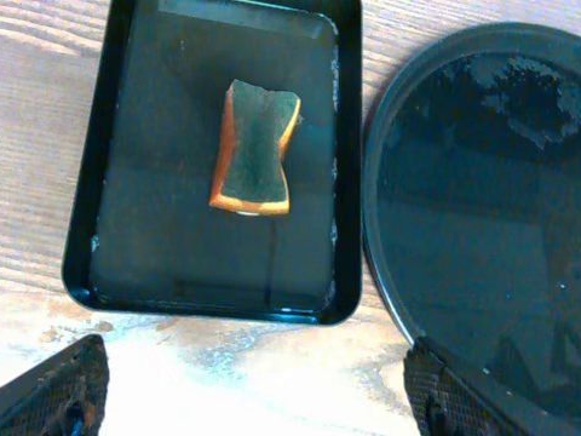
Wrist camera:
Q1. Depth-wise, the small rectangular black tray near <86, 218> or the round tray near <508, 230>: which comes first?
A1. the small rectangular black tray

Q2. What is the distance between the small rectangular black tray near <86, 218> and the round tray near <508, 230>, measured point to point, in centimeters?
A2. 33.4 centimeters

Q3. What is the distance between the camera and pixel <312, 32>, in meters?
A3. 0.344 meters

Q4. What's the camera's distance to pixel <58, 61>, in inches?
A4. 11.2 inches

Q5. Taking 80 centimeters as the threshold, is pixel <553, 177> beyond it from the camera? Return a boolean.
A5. false

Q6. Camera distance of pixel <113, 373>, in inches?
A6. 9.8 inches

